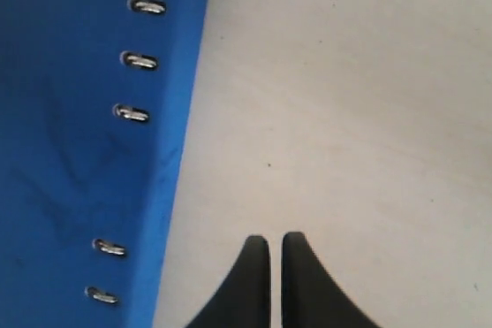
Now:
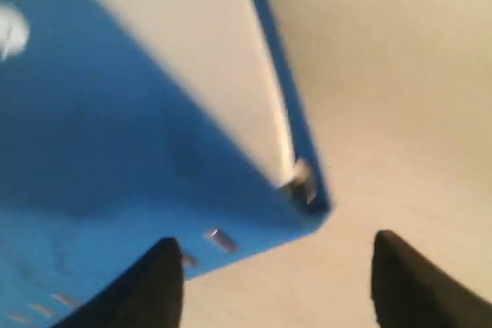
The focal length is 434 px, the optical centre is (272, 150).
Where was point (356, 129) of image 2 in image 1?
[318, 103]
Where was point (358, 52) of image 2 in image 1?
[325, 2]
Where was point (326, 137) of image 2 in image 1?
[280, 111]
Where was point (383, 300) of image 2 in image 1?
on the gripper
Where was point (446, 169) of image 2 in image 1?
[426, 156]
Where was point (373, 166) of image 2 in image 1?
[337, 150]
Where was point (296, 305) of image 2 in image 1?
hidden
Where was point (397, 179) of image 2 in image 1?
[367, 167]
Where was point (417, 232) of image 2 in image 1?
[387, 232]
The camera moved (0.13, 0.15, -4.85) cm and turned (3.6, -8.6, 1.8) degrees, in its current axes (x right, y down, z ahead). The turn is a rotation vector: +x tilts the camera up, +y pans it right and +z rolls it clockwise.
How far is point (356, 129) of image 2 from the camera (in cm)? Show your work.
Same point in image 1: (318, 103)
Lens distortion: small
Without the rotation = (318, 103) rotated by (-3.6, 8.6, -1.8) degrees = (384, 127)
Shift in x = 384 − 356 = 28 px
Pixels from centre = 384 − 272 = 112 px
Depth = (focal length × move right − pixels from centre × move ahead) ÷ shift = (434 × 0.13 − 112 × (-4.85)) ÷ 28 = (56.42 − (-543.2)) ÷ 28 = 599.62 ÷ 28 = 21.4 cm
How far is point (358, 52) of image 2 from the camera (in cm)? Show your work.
Same point in image 1: (325, 2)
Lens distortion: small
Without the rotation = (325, 2) rotated by (-3.6, 8.6, -1.8) degrees = (387, 25)
Shift in x = 387 − 358 = 29 px
Pixels from centre = 387 − 272 = 115 px
Depth = (focal length × move right − pixels from centre × move ahead) ÷ shift = (434 × 0.13 − 115 × (-4.85)) ÷ 29 = (56.42 − (-557.75)) ÷ 29 = 614.17 ÷ 29 = 21.2 cm
